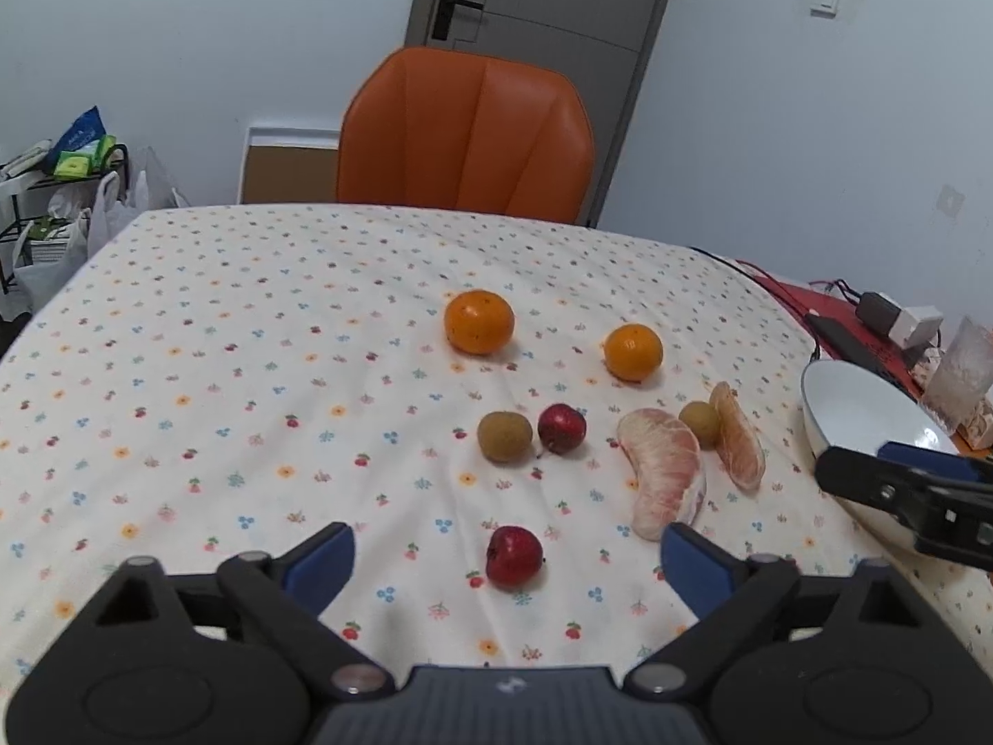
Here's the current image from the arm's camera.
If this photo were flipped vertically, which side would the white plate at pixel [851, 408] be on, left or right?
right
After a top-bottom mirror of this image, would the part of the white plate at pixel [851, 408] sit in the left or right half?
right
